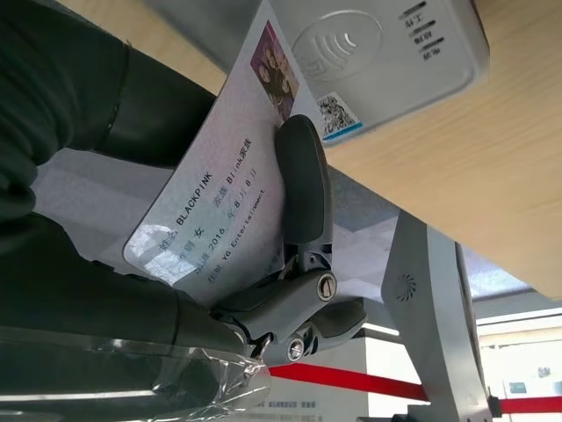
I want the depth gap: how far behind the spot at pixel [346, 43] is the spot at pixel [340, 109]? A rough figure will do.
Answer:
That's about 26 millimetres.
Range to the spot at pixel [420, 90]? A rough figure will do.
Answer:
I'd estimate 146 millimetres.
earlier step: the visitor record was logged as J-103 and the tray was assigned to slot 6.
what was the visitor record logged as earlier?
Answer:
the visitor record was logged as J-103.
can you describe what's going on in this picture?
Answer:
a dark gripper is holding a pale printed card near a grey device with a contactless symbol, which sits on a light wood surface. to the side there's a grey panel-like object, and a red strip runs across the bright area behind it.
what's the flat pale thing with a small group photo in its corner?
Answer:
a printed id-style card
What distance is the white card reader at pixel [387, 45] from the camera at? A rough figure will do.
Answer:
Roughly 131 millimetres from the viewpoint.
depth from camera for the spot at pixel [358, 53]
A rough figure will do.
Answer:
It's about 135 millimetres away.
